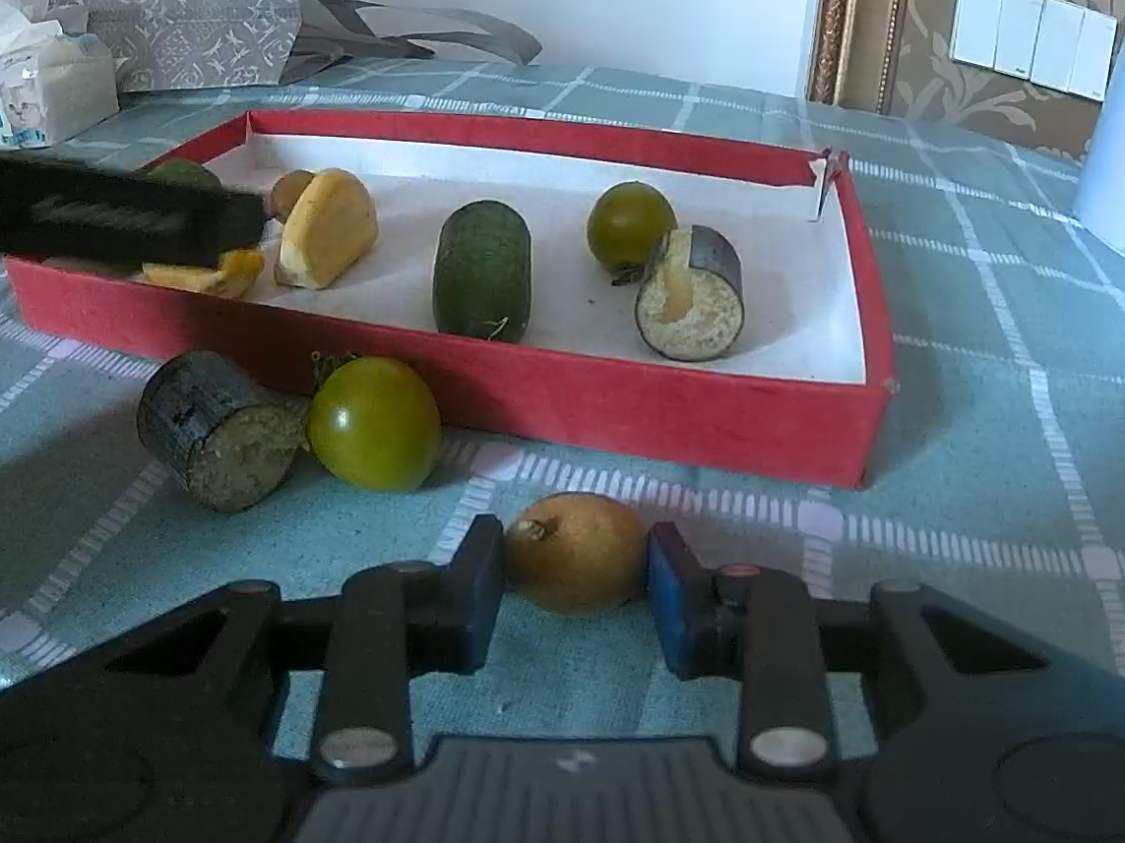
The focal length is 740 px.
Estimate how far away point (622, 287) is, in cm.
28.1
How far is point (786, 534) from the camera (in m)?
0.182
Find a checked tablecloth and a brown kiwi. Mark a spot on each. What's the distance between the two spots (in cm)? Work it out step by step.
Checked tablecloth: pixel (1088, 521), depth ≈ 18.3 cm
Brown kiwi: pixel (576, 550), depth ≈ 13.3 cm
Gap in the image plane ≈ 16.1 cm
Depth gap = 18.3 - 13.3 = 5.0 cm
Straight-line distance = √(gap in the image plane² + depth gap²) = √(16.1² + 5.0²) = 16.9 cm
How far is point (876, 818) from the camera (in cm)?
4.5
